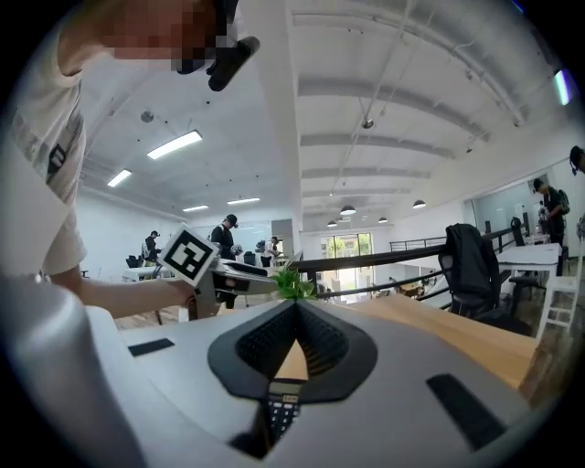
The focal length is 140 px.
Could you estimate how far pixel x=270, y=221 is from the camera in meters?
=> 5.93m
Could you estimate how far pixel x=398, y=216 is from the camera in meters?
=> 6.35m
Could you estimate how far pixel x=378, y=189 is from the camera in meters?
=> 5.72m
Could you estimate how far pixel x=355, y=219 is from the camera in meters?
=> 7.29m
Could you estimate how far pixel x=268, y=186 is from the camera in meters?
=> 5.52m
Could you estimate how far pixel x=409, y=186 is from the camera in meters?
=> 5.40m
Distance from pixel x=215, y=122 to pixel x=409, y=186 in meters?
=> 7.85m
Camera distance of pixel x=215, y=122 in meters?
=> 2.20m
